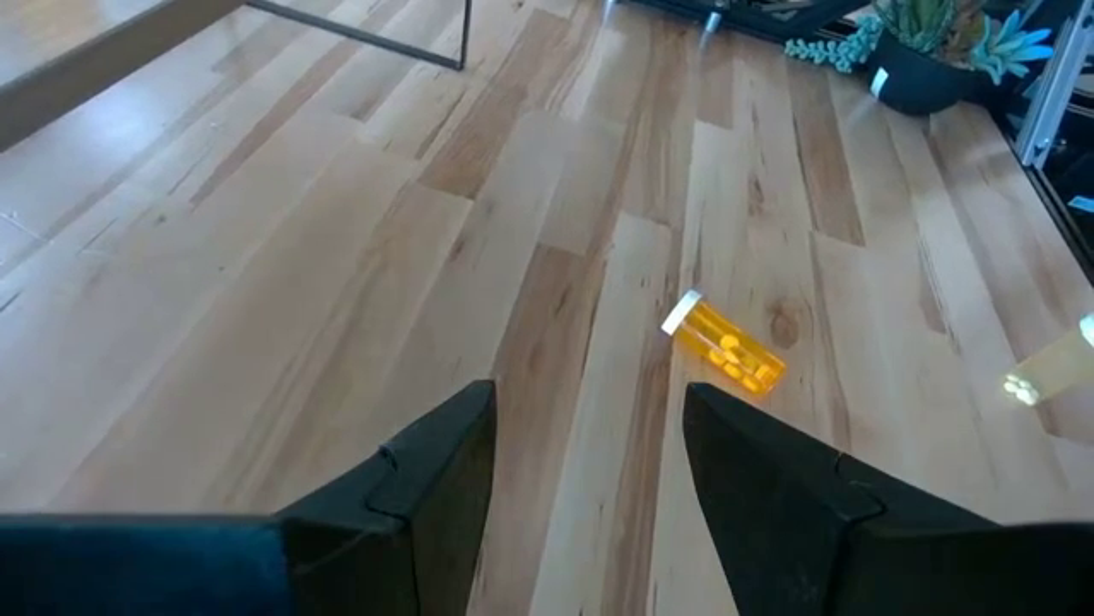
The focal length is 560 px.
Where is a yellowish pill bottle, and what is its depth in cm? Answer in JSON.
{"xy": [696, 325], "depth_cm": 29.7}
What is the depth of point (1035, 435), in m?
0.313
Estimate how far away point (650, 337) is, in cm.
30.4
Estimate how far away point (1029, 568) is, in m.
0.039
